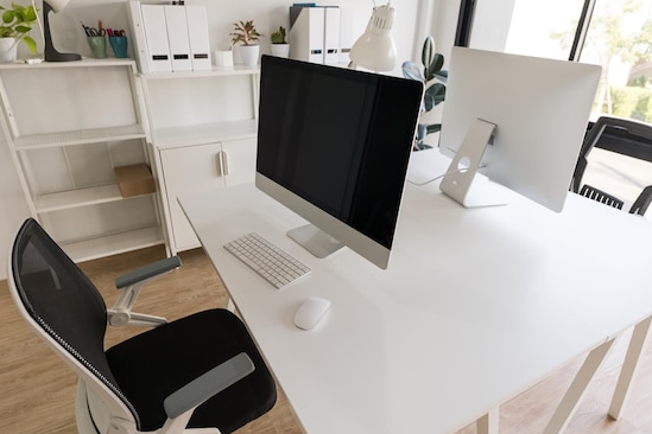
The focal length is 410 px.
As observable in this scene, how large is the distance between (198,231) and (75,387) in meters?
1.00

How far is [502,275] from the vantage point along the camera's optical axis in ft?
3.91

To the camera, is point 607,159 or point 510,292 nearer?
point 510,292

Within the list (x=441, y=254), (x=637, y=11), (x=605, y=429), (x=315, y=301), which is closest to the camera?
(x=315, y=301)

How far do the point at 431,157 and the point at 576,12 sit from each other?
1354 millimetres

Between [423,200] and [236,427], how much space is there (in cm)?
104

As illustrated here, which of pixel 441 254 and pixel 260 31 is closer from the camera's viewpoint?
pixel 441 254

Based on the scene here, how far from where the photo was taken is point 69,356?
721 mm

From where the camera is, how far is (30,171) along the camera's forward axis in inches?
88.9

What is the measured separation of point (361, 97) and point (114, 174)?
1992 millimetres

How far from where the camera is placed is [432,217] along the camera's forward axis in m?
1.51

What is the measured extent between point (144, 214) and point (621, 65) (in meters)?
2.99

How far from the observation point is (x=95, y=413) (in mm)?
977

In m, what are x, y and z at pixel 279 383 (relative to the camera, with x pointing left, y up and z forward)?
(0.10, -0.34, 0.84)

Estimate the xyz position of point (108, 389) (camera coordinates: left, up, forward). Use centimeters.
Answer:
(42, -34, 78)

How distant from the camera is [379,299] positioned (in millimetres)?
1077

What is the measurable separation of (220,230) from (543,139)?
110cm

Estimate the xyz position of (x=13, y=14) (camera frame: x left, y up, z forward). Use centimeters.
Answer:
(142, 92, 178)

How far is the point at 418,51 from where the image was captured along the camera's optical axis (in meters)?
3.16

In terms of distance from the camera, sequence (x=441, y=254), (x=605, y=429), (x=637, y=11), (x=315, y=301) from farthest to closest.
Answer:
(x=637, y=11) > (x=605, y=429) > (x=441, y=254) > (x=315, y=301)

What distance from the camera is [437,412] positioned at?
31.1 inches

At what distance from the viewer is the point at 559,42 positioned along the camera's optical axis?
2.59 m

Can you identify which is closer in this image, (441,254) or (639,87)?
(441,254)
